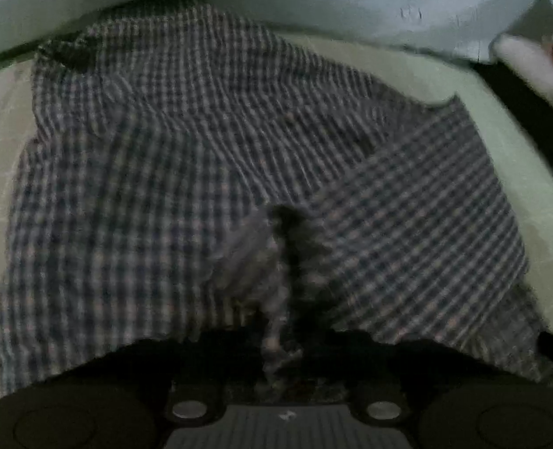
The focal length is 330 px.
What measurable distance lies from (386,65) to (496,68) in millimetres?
241

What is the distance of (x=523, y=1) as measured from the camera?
31.6cm

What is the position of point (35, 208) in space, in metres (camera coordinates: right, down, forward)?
(-0.128, -0.009, 0.142)

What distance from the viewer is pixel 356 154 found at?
0.784ft

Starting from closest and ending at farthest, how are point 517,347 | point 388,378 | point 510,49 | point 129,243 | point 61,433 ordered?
point 61,433, point 388,378, point 129,243, point 517,347, point 510,49

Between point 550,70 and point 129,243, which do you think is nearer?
point 129,243

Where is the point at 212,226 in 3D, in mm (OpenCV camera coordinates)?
(-32, 1, 163)

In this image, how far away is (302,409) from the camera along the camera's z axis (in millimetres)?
60

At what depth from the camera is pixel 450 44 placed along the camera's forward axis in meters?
0.40

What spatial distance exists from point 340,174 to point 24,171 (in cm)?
20.7

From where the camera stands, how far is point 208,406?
0.06 meters

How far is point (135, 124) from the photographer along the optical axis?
0.527 feet

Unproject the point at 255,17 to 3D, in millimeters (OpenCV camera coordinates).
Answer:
(-27, -249, 342)

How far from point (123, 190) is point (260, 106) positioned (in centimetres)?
13.7

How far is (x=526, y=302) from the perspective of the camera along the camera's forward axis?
195 millimetres

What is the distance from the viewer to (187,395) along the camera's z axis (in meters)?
0.06

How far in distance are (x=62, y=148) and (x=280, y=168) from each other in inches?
5.48

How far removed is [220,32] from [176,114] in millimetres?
115

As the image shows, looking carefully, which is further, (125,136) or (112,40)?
(112,40)

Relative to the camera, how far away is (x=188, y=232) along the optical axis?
0.16 meters

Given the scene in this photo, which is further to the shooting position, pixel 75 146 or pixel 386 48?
pixel 386 48

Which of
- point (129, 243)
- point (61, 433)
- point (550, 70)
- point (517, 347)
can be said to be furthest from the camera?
point (550, 70)

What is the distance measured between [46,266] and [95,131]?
0.273 feet
